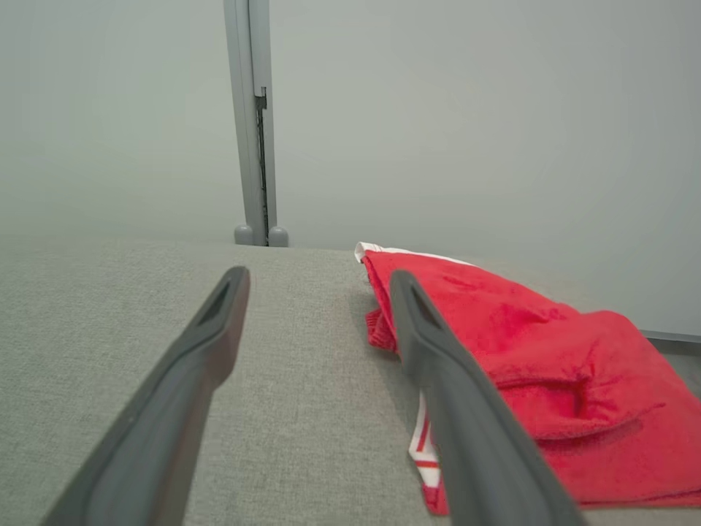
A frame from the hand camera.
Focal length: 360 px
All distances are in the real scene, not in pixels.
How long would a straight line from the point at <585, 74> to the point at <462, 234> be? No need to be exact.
Roughly 319 millimetres
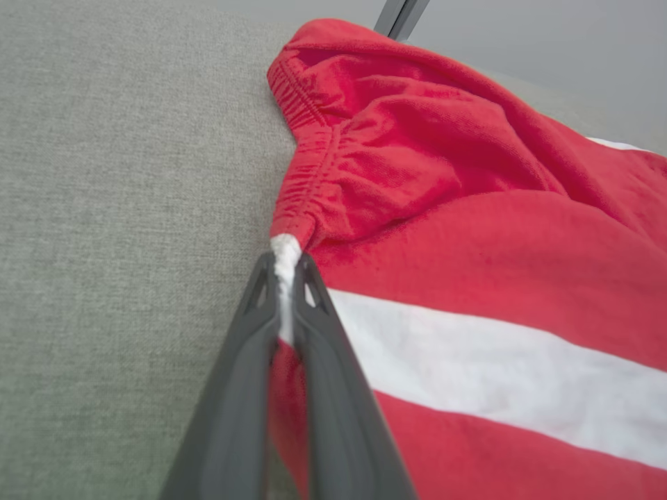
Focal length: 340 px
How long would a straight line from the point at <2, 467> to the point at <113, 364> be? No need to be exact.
Roughly 36 millimetres
